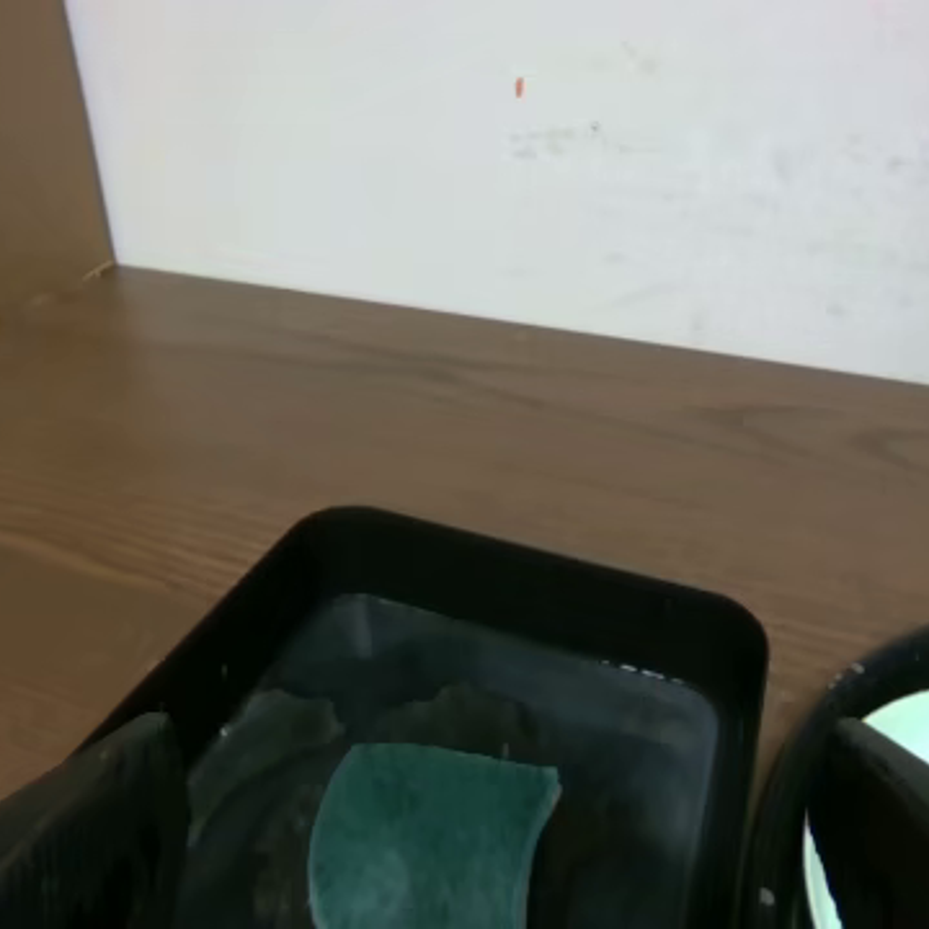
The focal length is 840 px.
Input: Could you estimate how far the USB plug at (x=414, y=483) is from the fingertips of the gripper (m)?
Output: no USB plug in this image
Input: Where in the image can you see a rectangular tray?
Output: (x=525, y=581)
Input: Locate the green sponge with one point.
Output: (x=424, y=832)
